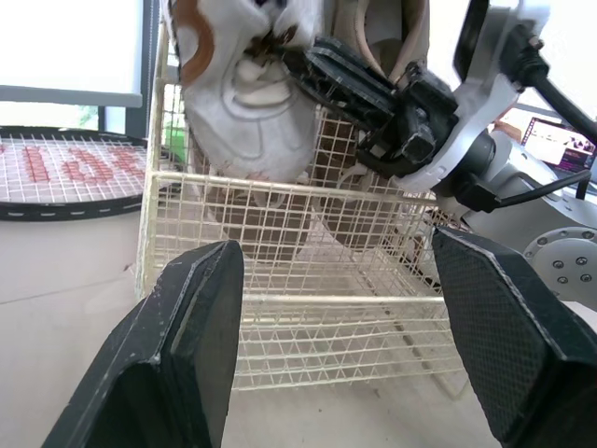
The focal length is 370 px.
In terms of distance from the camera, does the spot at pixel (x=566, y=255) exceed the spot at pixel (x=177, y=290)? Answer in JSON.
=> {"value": true}
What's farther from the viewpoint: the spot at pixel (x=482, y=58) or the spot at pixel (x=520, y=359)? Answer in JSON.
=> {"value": "spot at pixel (x=482, y=58)"}
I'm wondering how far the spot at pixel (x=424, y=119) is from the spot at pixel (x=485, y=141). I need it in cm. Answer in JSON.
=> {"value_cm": 4.9}
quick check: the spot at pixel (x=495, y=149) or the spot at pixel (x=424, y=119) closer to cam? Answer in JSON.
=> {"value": "spot at pixel (x=424, y=119)"}
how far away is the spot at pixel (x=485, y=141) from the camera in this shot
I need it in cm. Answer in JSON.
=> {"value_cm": 20.9}
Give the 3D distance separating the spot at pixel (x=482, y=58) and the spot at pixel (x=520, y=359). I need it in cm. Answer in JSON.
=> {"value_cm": 16.5}
